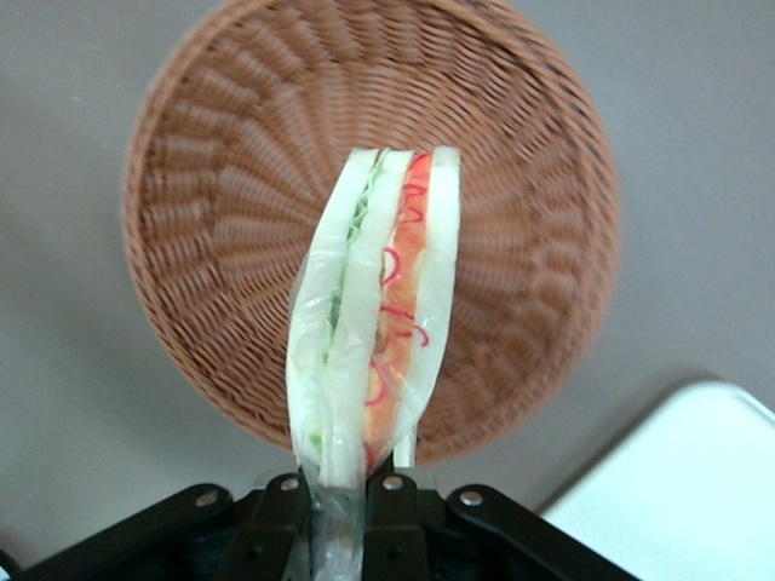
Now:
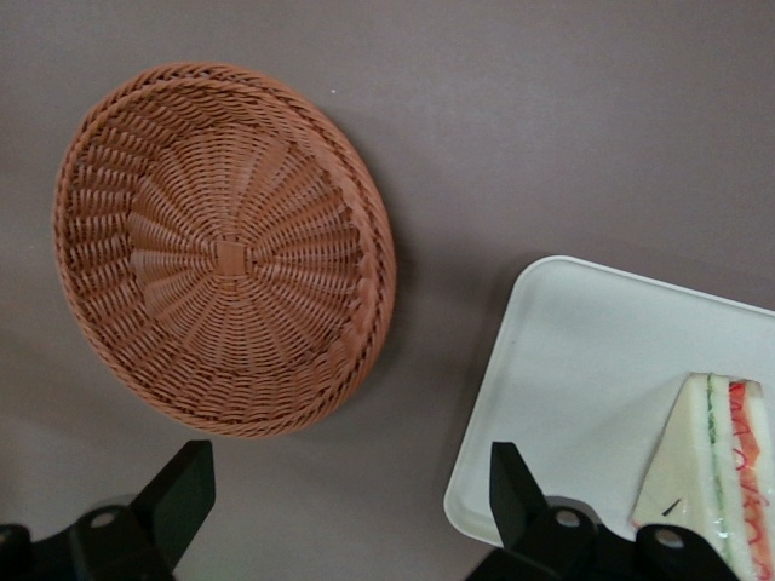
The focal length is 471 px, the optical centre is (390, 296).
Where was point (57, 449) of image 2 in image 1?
[1, 356]
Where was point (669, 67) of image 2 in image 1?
out of view
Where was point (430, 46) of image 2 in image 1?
[721, 99]
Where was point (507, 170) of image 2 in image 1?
[727, 274]
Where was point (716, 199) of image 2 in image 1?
out of view
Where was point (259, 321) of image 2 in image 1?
hidden
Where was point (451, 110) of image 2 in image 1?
[702, 182]
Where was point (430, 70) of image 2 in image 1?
[705, 126]
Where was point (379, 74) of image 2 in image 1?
[644, 102]
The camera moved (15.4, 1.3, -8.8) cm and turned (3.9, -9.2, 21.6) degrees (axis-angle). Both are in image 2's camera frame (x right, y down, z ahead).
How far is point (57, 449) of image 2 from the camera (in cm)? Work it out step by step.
Match in image 1: (1, 356)
Lens distortion: small
Corrected for the turn = (1, 356) rotated by (-3.9, 9.2, -21.6) degrees = (156, 495)
Disparity in x = 156 − 57 = 99 px
Pixels from centre = 156 − 390 = -234 px
Depth = (focal length × move right − pixels from centre × move ahead) ÷ disparity = (471 × 15.4 − (-234) × (-8.8)) ÷ 99 = (7253.4 − 2059.2) ÷ 99 = 5194.2 ÷ 99 = 52.5 cm
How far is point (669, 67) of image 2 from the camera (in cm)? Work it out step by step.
Match in image 1: out of view, so can't triangulate
Depth by eye ≈ 31.5 cm
